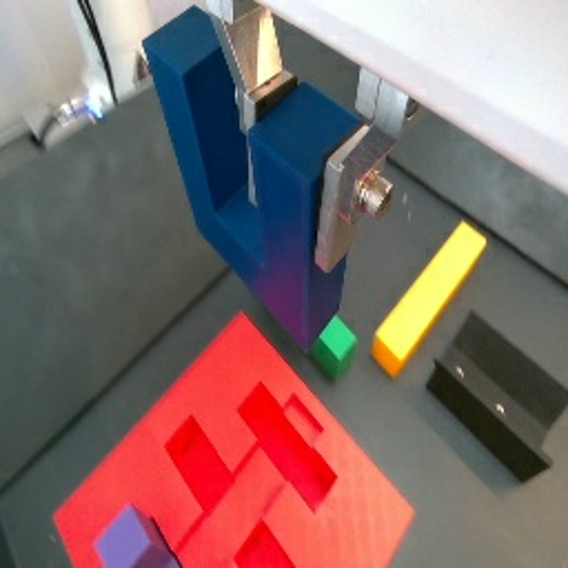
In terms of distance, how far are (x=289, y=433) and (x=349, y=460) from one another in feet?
0.219

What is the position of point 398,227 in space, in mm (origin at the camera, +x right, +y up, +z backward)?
(186, 68, -534)

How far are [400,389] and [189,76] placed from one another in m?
0.360

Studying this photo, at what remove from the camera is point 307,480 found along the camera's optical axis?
358 millimetres

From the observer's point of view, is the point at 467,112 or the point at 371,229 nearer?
the point at 467,112

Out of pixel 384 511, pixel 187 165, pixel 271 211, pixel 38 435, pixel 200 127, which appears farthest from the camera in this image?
pixel 38 435

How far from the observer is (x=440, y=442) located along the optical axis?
385 mm

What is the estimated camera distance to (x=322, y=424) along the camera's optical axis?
0.343 meters

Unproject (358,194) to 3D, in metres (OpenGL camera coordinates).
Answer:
(0.027, 0.023, -0.115)

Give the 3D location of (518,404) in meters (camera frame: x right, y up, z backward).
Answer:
(0.276, -0.102, -0.395)

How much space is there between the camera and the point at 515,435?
34.1 centimetres

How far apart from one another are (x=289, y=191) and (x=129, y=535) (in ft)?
0.766

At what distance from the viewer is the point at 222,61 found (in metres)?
0.161

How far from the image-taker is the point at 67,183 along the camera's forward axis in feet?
1.261

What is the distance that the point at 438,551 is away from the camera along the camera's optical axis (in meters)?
0.338

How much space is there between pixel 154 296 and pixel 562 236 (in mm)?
554

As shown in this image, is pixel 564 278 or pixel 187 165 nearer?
pixel 187 165

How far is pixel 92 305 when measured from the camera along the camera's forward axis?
15.97 inches

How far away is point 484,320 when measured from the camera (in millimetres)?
415

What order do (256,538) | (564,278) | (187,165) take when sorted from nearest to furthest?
(187,165), (256,538), (564,278)

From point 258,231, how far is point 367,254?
13.48 inches

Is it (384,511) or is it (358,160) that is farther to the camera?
(384,511)

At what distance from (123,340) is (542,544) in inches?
18.86
